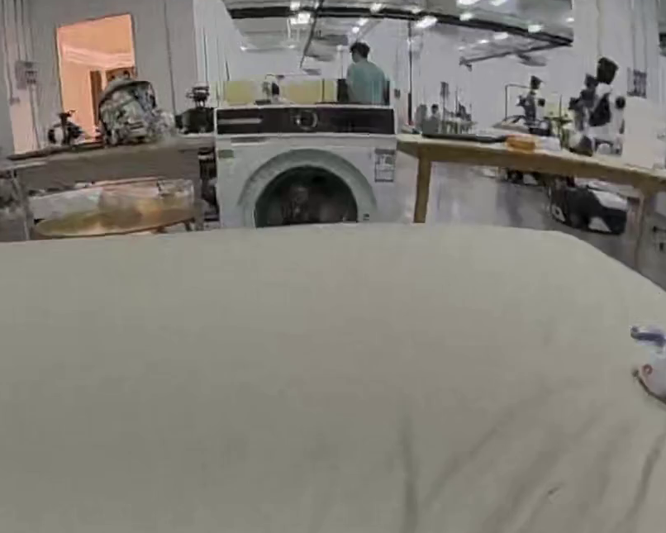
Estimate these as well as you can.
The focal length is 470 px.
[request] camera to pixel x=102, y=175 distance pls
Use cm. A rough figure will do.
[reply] Approximately 158 centimeters.
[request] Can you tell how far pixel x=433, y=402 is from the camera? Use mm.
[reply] Approximately 451 millimeters.
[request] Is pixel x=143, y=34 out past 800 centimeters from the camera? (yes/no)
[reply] No.
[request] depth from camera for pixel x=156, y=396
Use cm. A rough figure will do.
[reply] Approximately 43 centimeters.
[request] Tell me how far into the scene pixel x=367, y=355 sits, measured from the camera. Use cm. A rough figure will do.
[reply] Approximately 53 centimeters.
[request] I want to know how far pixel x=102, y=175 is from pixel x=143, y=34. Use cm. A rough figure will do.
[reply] Approximately 520 centimeters.
